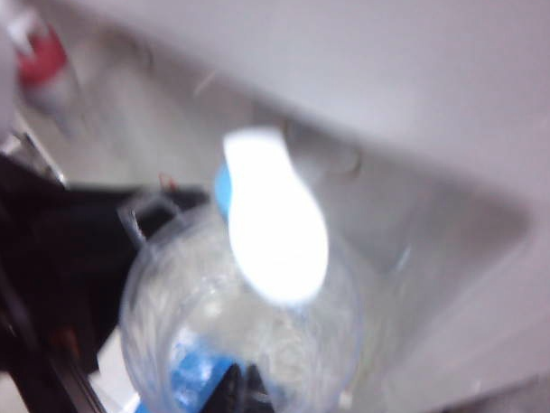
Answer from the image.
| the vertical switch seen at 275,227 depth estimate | 87 mm. |
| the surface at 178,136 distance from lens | 220 mm. |
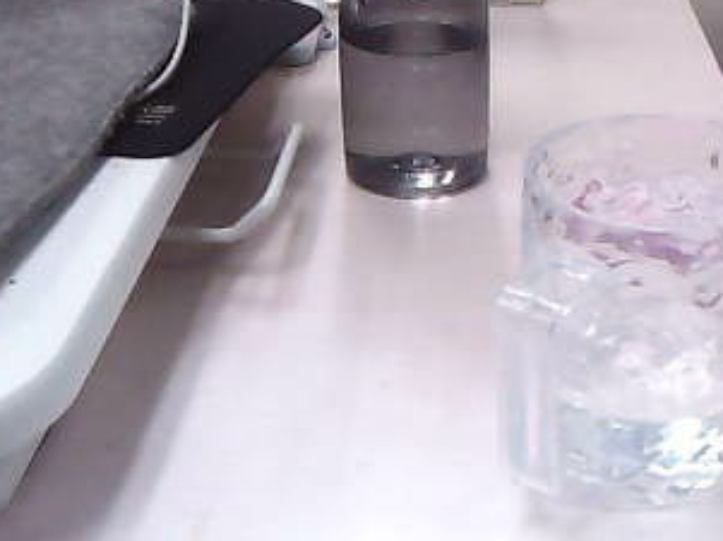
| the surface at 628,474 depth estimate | 313 mm. |
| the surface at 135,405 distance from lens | 381 mm. |
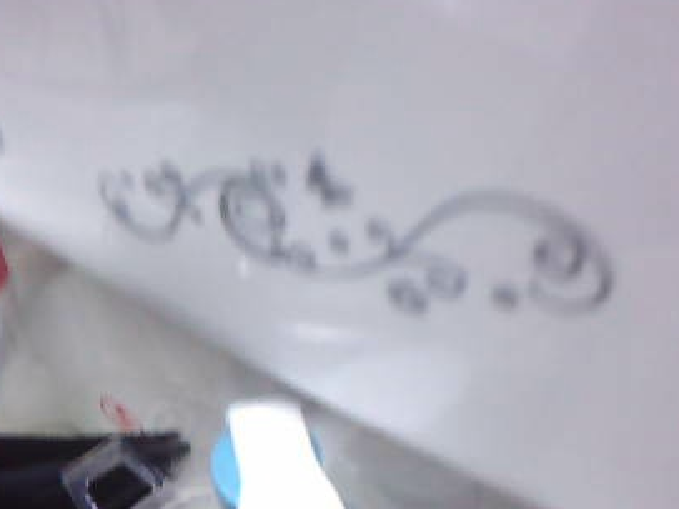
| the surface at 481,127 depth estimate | 84 mm. |
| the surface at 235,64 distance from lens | 98 mm. |
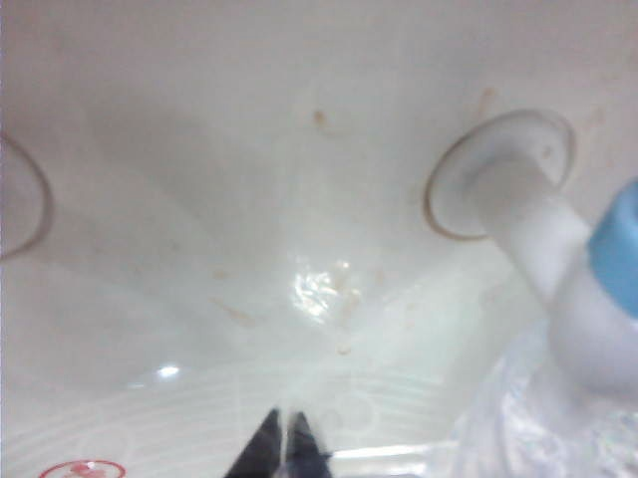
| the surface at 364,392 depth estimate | 155 mm. |
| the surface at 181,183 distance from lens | 82 mm. |
